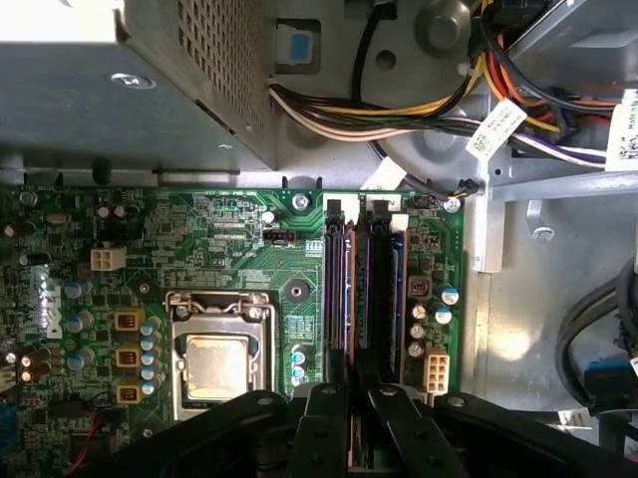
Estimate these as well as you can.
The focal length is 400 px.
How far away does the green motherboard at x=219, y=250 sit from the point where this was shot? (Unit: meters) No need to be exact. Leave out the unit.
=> 0.19
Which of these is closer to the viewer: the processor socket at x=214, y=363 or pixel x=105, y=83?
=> pixel x=105, y=83
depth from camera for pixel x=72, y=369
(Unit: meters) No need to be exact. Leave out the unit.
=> 0.20
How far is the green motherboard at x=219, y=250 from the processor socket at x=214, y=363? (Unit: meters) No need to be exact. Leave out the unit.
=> 0.06
